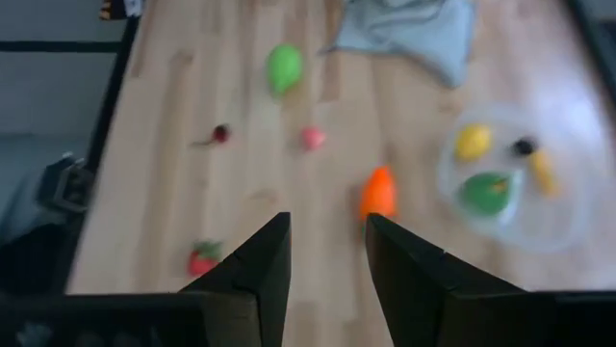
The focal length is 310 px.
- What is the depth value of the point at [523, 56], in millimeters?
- 492mm
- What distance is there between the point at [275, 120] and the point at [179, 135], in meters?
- 0.131m
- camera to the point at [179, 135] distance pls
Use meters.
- 0.421m
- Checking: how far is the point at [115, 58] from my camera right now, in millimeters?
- 472mm
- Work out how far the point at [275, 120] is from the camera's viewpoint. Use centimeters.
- 43.5cm
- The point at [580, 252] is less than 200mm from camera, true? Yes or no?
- no
